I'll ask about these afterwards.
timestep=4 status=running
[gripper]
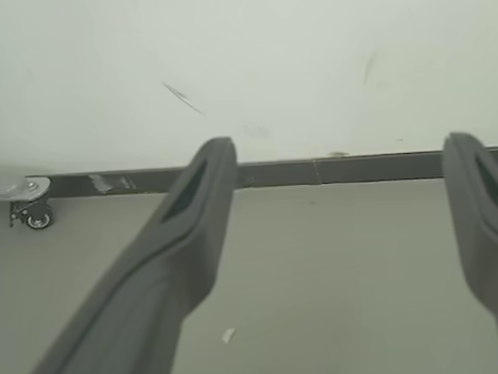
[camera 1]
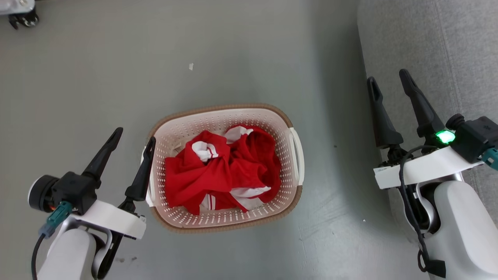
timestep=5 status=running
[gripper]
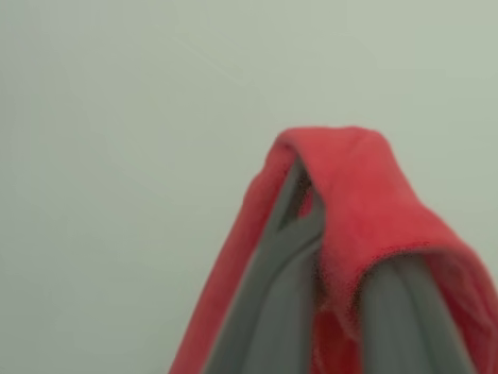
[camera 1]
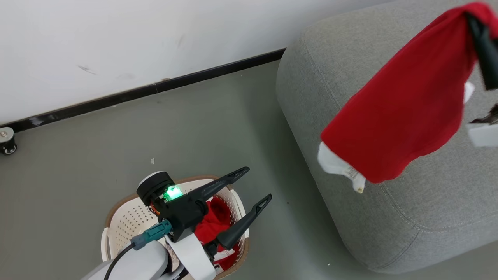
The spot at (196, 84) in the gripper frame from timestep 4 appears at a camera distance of 658 mm.
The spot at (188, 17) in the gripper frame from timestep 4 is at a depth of 591 mm.
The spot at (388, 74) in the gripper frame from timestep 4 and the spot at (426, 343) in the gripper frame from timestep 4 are 288 mm apart.
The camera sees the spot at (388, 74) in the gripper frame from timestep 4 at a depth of 573 mm.
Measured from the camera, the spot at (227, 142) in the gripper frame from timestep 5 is 639 mm away.
